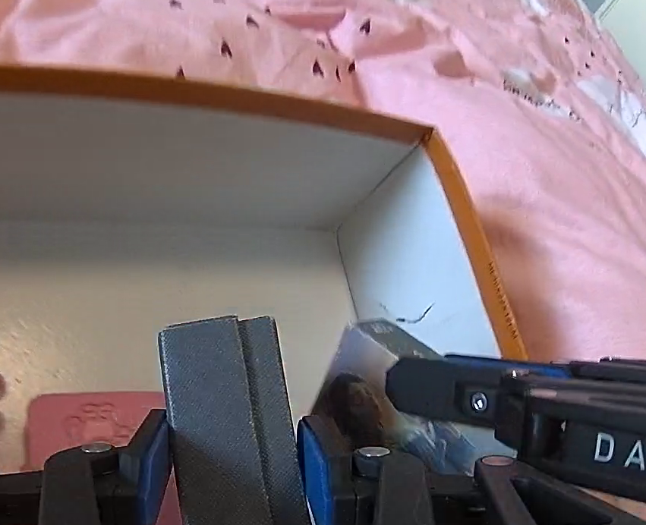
The distance between the lens and point (x=122, y=63) is 0.34 m.
From the camera's viewpoint, the farther of point (x=606, y=69) and point (x=12, y=281) is point (x=606, y=69).
In camera coordinates, point (x=247, y=184) has a depth of 0.31 m.
The z-distance from the camera to point (x=146, y=81) is 0.22 m.
From the viewpoint of this photo, point (x=644, y=337) is 0.32 m away.
From the lens, point (x=613, y=124) is about 0.82 m away.
